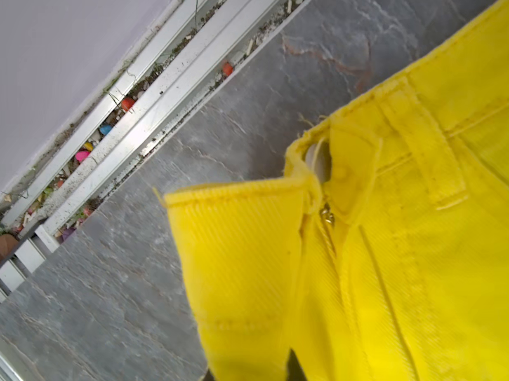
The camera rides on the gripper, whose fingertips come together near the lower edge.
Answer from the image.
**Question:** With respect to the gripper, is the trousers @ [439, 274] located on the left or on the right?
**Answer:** I'm going with right.

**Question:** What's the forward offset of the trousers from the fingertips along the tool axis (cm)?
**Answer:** The trousers: 3.4 centimetres.

